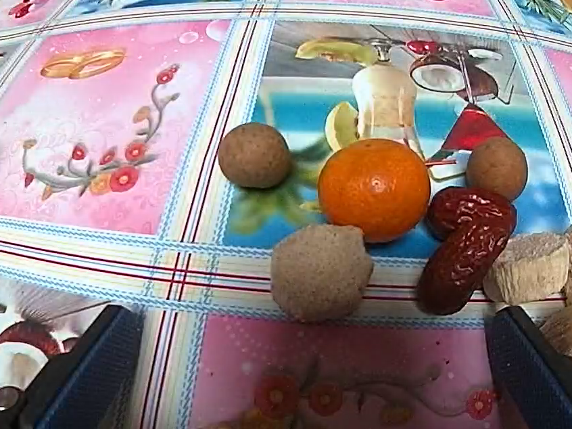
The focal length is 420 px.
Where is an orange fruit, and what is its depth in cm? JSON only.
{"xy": [374, 183], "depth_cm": 11.1}
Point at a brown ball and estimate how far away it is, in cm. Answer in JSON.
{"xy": [254, 155], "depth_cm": 12.8}
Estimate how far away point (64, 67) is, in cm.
18.6
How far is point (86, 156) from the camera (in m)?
0.149
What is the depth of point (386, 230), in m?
0.113
